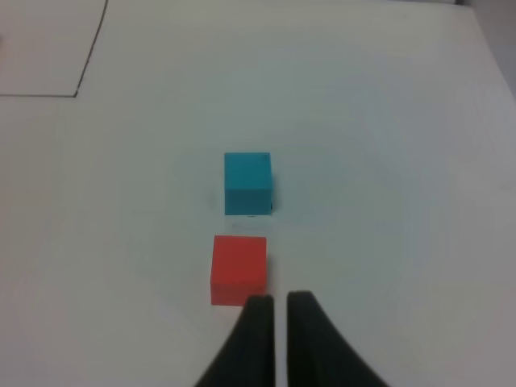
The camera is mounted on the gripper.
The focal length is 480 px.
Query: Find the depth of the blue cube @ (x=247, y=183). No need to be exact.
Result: about 16 in
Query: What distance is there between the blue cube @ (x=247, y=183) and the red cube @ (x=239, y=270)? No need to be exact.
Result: about 3 in
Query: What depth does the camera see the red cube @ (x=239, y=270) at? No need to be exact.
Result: about 14 in
